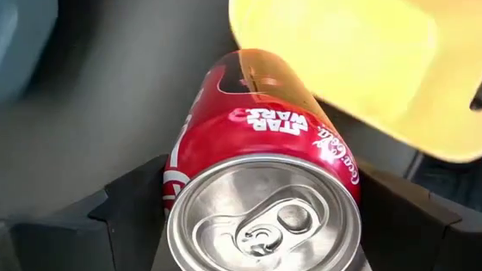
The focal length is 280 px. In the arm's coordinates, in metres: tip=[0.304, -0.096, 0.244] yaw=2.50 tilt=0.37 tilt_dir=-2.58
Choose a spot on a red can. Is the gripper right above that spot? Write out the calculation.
Red can: pixel (258, 188)
Going straight down, the gripper lands at: (256, 170)
Offset right in the image ≈ -0.006 m
Offset up in the image ≈ 0.000 m
Image right, in the arm's axes = (cos(yaw), sin(yaw)) = (cos(2.50), sin(2.50)) = (-0.801, 0.598)
Image up, in the arm's axes = (-sin(yaw), cos(yaw)) = (-0.598, -0.801)
Move = offset right · image right + offset up · image up = -0.006 · (-0.801, 0.598) + 0.000 · (-0.598, -0.801) = (0.005, -0.004) m
Target = tip + move = (0.304, -0.096) + (0.005, -0.004) = (0.309, -0.100) m
Length of the move = √(0.005² + (-0.004)²) = 0.006 m
Lined up (within 0.02 m)? 0.006 < 0.02, so yes
